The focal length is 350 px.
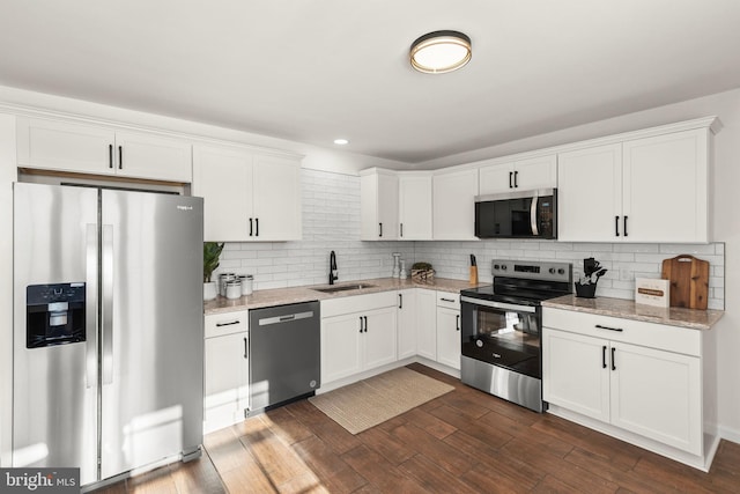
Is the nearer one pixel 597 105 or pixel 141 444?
pixel 141 444

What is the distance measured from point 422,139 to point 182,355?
9.70 ft

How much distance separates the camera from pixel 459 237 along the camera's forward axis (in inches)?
159

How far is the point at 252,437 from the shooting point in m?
2.68

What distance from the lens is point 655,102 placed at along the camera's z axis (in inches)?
108

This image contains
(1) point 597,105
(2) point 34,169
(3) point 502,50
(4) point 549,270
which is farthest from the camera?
(4) point 549,270

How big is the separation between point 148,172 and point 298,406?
2305 mm

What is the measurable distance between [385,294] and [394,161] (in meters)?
1.96

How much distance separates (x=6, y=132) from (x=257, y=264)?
199cm

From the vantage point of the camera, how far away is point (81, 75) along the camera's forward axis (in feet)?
7.38

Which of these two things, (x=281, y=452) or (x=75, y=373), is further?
(x=281, y=452)

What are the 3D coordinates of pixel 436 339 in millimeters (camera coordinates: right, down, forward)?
(729, 1014, 3871)

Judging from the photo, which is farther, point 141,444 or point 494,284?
point 494,284

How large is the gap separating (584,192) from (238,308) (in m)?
3.04

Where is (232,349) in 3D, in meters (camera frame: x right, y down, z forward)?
(-1.09, 0.82, 2.81)

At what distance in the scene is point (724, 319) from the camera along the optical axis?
2629mm

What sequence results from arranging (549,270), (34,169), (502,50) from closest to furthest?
(502,50)
(34,169)
(549,270)

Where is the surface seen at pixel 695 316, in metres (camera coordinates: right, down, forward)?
(2.23, 0.48, 2.42)

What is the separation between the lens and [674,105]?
9.12 ft

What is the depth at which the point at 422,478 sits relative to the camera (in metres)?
2.22

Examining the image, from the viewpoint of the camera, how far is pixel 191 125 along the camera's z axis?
315 cm

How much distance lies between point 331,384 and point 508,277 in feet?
7.24

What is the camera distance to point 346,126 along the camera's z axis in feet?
10.8
